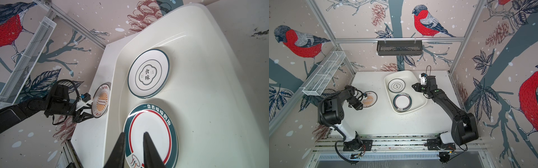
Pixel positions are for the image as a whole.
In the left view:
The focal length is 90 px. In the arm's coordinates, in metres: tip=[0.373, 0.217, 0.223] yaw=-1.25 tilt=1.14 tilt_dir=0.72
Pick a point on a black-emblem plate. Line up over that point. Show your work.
Black-emblem plate: at (148, 74)
Where the gripper would land: (186, 138)
Gap right in the picture ≈ -0.074 m
Gap up in the picture ≈ 0.195 m
Picture right, in the arm's axes = (cos(yaw), sin(yaw)) = (cos(-1.25), sin(-1.25)) = (0.315, -0.949)
Picture up, in the arm's axes = (-sin(yaw), cos(yaw)) = (0.949, 0.315)
Move = gap right × picture right + gap up × picture up = -0.074 × (0.315, -0.949) + 0.195 × (0.949, 0.315) = (0.162, 0.132) m
New position = tip + move = (0.373, 0.217) + (0.162, 0.132) = (0.535, 0.349) m
Length of the move = √(0.162² + 0.132²) = 0.209 m
Already lined up (within 0.02 m)? 0.209 ≥ 0.02, so no
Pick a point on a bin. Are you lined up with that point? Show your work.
Bin: at (204, 73)
Where the gripper would land: (186, 138)
Gap right in the picture ≈ 0.081 m
Gap up in the picture ≈ 0.142 m
Picture right, in the arm's axes = (cos(yaw), sin(yaw)) = (cos(-1.25), sin(-1.25)) = (0.315, -0.949)
Picture up, in the arm's axes = (-sin(yaw), cos(yaw)) = (0.949, 0.315)
Move = gap right × picture right + gap up × picture up = 0.081 × (0.315, -0.949) + 0.142 × (0.949, 0.315) = (0.160, -0.032) m
New position = tip + move = (0.373, 0.217) + (0.160, -0.032) = (0.533, 0.185) m
Length of the move = √(0.160² + (-0.032)²) = 0.163 m
Lined up (within 0.02 m)? 0.163 ≥ 0.02, so no
